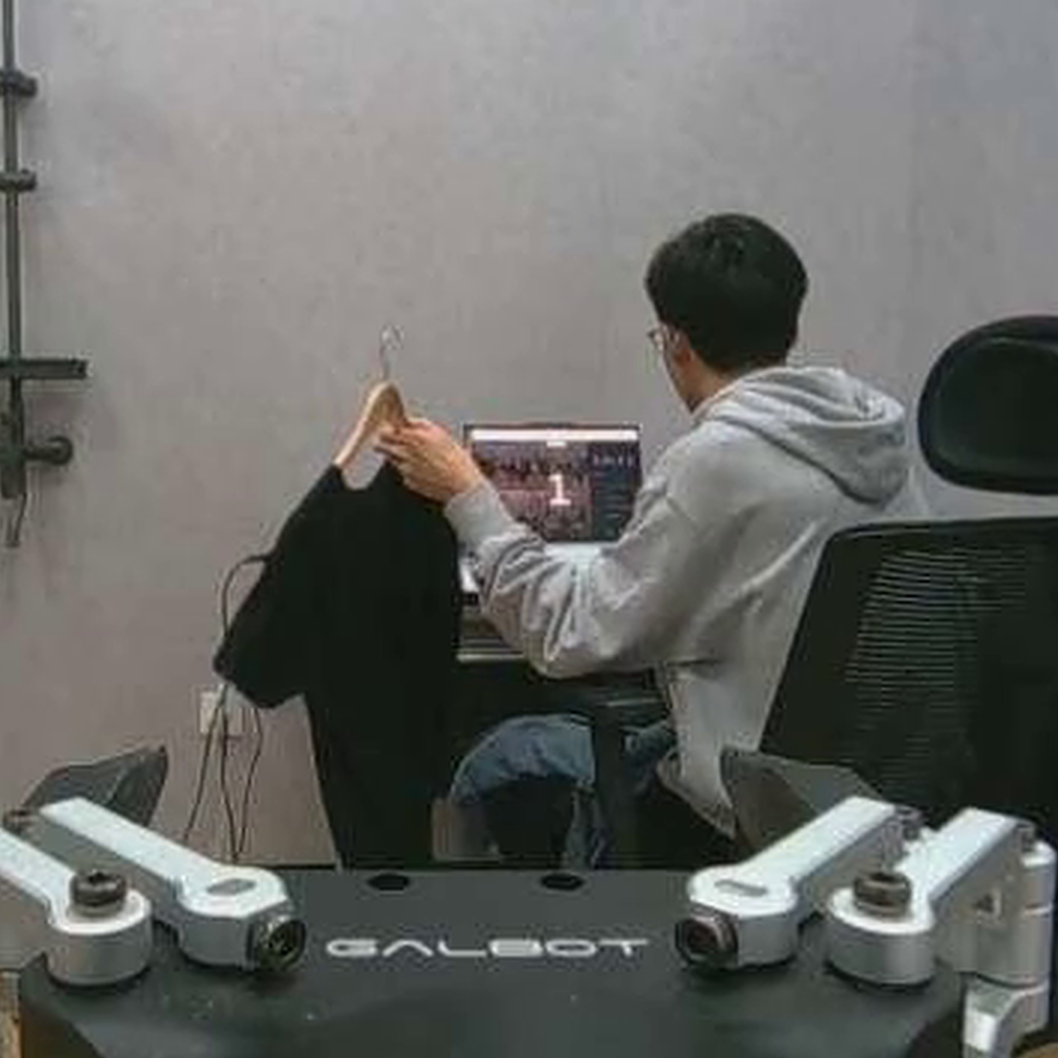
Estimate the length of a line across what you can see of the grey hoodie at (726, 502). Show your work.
Actual size ≈ 48.6 cm
Edges: (578, 673), (841, 371)
Apparent size = √((841 − 578)² + (673 − 371)²) = 400 px
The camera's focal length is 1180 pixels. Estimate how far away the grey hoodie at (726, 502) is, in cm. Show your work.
Depth = focal length × actual size / apparent size = 1180 × 48.6 / 400 = 143.4 cm
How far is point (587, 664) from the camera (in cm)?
141.8
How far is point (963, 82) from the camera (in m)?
2.220
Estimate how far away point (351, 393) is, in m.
2.393
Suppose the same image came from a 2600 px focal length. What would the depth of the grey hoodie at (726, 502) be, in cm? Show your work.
Depth = focal length × actual size / apparent size = 2600 × 48.6 / 400 = 315.9 cm
